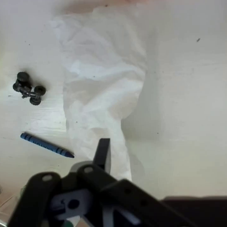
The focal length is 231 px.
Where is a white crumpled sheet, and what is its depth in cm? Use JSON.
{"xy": [104, 75], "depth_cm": 22.0}
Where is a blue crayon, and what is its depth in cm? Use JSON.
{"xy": [47, 145], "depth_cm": 33.9}
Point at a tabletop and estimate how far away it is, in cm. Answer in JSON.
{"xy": [210, 95], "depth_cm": 22.6}
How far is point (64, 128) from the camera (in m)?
0.317
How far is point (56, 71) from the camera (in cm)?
27.2
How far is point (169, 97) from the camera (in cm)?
24.3
